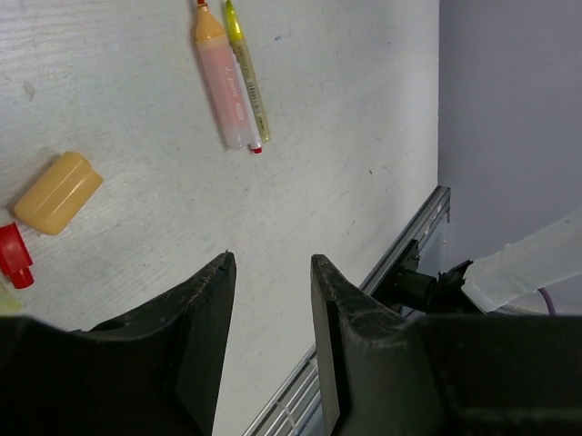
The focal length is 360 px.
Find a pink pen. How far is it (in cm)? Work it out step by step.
Pixel: (215, 50)
Edge pixels: (205, 78), (235, 69)
Apparent size = √((235 - 205)² + (78 - 69)²) = 31 px
True size ≈ 2.2 cm
Distance from the camera = focal length · true size / apparent size = 360 · 2.2 / 31 = 25.5 cm
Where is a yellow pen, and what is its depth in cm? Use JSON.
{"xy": [235, 32], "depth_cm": 25.5}
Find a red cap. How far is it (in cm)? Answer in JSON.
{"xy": [15, 258], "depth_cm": 17.2}
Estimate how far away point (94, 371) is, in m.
0.049
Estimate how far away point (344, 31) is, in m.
0.374
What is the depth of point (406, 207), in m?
0.613
